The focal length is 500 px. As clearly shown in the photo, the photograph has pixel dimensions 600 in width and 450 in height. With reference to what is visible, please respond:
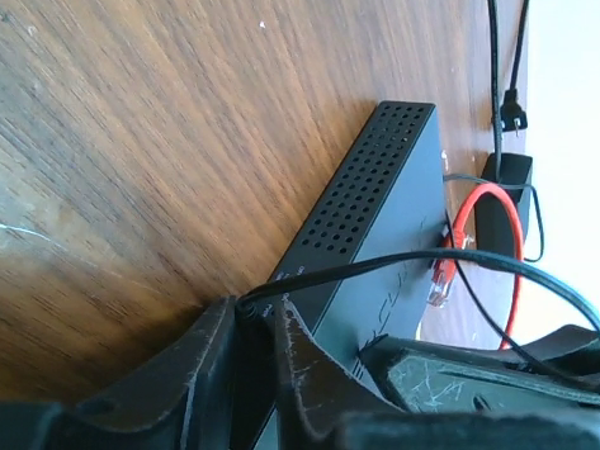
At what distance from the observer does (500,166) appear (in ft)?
1.446

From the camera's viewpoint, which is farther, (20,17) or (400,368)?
(400,368)

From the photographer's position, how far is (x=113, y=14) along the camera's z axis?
10.1cm

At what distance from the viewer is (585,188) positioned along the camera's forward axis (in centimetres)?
67.9

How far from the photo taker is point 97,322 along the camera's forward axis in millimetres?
110

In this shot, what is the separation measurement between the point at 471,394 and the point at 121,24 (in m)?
0.158

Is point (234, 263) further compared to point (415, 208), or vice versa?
point (415, 208)

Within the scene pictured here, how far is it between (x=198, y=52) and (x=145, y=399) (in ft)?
0.279

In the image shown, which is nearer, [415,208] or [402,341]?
[402,341]

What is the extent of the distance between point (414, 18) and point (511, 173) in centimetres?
23.6

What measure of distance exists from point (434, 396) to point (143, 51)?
14.1 centimetres

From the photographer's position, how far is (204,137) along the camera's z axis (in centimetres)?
13.1

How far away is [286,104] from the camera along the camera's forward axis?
161 millimetres

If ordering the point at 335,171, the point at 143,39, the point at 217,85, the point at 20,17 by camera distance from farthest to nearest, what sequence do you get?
the point at 335,171, the point at 217,85, the point at 143,39, the point at 20,17

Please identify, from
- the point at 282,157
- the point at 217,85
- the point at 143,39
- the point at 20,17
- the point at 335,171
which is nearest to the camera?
the point at 20,17

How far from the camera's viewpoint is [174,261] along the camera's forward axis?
0.129 metres

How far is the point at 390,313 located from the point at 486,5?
265mm

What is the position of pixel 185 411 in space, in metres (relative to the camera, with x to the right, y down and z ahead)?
(-0.017, 0.028, 0.074)

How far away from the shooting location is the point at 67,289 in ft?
0.336

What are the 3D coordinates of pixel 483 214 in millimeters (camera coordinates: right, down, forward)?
(163, -9, 446)

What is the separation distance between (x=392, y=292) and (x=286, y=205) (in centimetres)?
6.3

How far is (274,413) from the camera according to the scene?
13.4 centimetres

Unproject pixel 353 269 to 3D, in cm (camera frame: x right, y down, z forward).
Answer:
(1.6, 1.4, 15.5)
